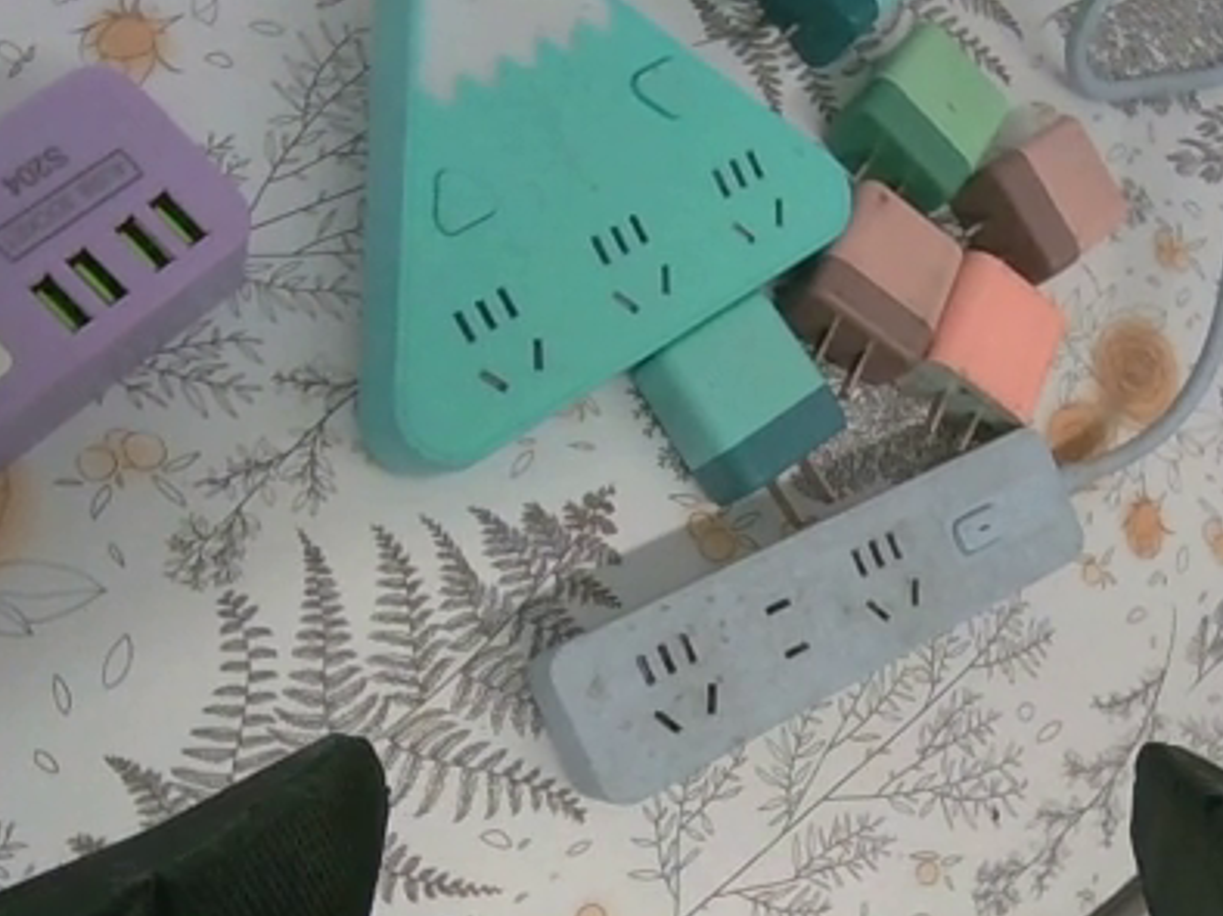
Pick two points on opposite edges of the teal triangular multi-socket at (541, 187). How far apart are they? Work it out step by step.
Physical size ≈ 12.8 cm
Opposite edges: (364, 428), (658, 28)
Apparent size = √((658 - 364)² + (428 - 28)²) = 496 px
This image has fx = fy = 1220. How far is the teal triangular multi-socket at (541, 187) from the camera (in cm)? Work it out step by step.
Distance = focal length × physical size / apparent size = 1220 × 12.8 / 496 = 31.5 cm
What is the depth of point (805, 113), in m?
0.380
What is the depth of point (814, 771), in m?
0.356
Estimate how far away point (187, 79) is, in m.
0.299
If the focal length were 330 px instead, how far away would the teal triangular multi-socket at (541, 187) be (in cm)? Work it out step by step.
Distance = focal length × physical size / apparent size = 330 × 12.8 / 496 = 8.5 cm
